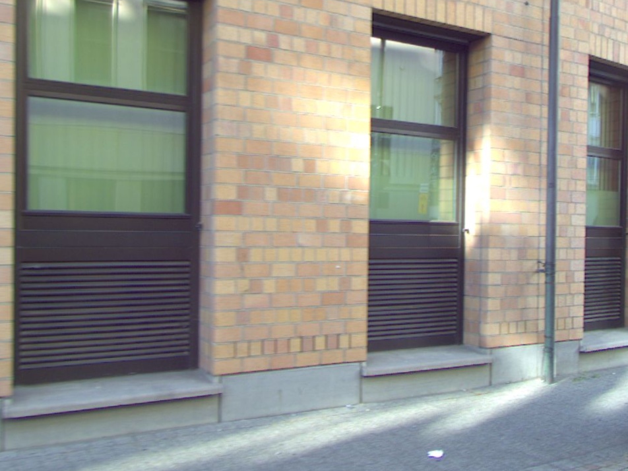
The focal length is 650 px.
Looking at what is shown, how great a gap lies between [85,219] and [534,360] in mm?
4855

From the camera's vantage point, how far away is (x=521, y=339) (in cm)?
706

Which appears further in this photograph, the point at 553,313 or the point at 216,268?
the point at 553,313

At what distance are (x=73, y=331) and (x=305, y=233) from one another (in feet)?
6.68

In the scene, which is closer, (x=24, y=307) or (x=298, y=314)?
(x=24, y=307)

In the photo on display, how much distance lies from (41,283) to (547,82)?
5.30 metres

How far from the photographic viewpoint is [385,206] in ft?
22.1

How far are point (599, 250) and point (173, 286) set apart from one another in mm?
5740

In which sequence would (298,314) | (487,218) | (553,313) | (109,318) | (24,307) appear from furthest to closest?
(553,313), (487,218), (298,314), (109,318), (24,307)

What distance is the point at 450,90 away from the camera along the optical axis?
7076 millimetres

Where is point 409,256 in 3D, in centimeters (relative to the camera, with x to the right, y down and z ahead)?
(97, 20, 668)

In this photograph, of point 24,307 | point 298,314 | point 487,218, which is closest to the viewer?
point 24,307

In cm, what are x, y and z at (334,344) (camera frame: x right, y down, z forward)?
(18, 94, 585)

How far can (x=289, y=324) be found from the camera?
5.59 meters

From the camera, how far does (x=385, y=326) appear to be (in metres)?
6.59

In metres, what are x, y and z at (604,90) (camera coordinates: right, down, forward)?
(3.87, -1.86, 8.72)

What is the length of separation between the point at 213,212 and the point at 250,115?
843 millimetres

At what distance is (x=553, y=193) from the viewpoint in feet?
23.7

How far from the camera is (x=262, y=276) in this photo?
17.9 ft

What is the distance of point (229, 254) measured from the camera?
5.30 meters

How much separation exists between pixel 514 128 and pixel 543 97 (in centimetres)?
43

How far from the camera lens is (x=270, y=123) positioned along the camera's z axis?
546cm

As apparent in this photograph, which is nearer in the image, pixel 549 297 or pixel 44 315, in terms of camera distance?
pixel 44 315
